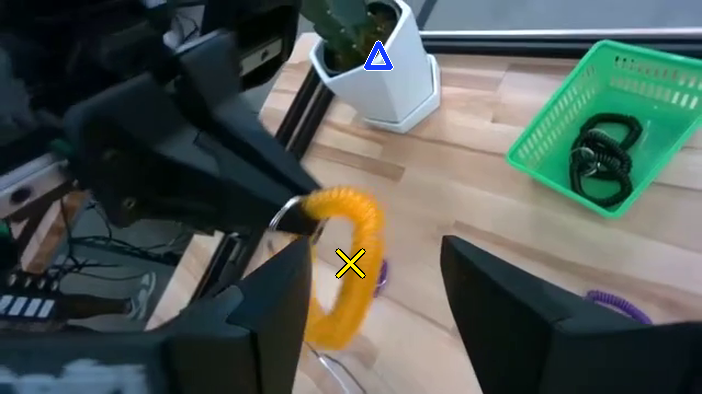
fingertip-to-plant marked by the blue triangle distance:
0.34 m
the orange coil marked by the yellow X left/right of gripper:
left
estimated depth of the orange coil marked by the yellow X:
0.10 m
